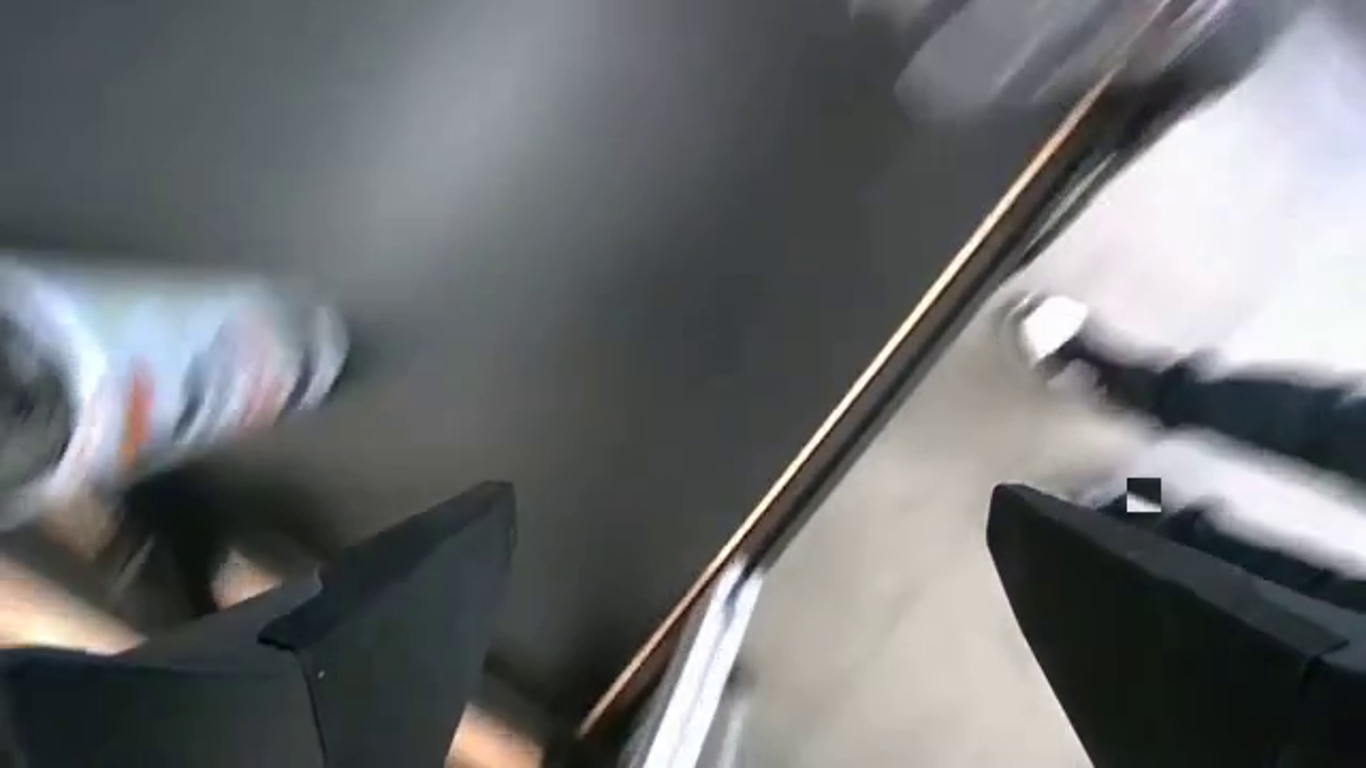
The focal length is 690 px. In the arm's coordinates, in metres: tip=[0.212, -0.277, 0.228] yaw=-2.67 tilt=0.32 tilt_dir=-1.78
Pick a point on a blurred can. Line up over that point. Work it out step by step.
Blurred can: pixel (159, 395)
Spot straight below the gripper: (616, 384)
Error right in the picture ≈ -0.136 m
Error up in the picture ≈ 0.011 m
Picture right, in the arm's axes = (cos(yaw), sin(yaw)) = (cos(-2.67), sin(-2.67)) = (-0.891, -0.454)
Picture up, in the arm's axes = (-sin(yaw), cos(yaw)) = (0.454, -0.891)
Move = error right × picture right + error up × picture up = -0.136 × (-0.891, -0.454) + 0.011 × (0.454, -0.891) = (0.126, 0.052) m
Goal = tip + move = (0.212, -0.277) + (0.126, 0.052) = (0.338, -0.225) m
Length of the move = √(0.126² + 0.052²) = 0.136 m
Lined up before moving (within 0.02 m)? 0.136 ≥ 0.02, so no
